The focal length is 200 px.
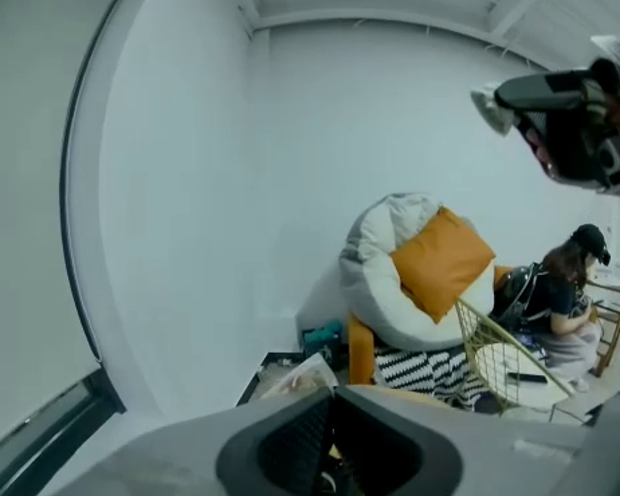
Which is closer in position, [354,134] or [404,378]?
[404,378]

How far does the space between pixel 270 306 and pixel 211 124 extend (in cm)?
117.8

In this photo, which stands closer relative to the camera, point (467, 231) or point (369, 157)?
point (467, 231)

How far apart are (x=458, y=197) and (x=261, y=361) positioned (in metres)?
1.876

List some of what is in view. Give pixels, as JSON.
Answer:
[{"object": "pale tea bag packet", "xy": [295, 374]}]

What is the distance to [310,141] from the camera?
133.8 centimetres

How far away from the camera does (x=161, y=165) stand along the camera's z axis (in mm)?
611

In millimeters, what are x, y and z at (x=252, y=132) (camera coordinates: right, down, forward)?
(-407, -833, 1365)

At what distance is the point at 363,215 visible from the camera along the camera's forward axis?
37.30 inches

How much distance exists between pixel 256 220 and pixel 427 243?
106.9 centimetres

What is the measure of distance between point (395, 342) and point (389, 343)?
3.2 centimetres

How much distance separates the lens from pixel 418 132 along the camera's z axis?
1.260 meters

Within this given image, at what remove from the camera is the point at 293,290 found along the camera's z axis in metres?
1.398

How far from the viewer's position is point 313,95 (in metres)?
1.312

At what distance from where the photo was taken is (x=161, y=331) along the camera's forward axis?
1.780ft

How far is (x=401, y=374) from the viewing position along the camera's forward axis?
71.2 cm

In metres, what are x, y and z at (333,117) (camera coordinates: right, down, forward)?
(0.149, -0.915, 1.312)

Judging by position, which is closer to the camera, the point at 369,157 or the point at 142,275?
the point at 142,275
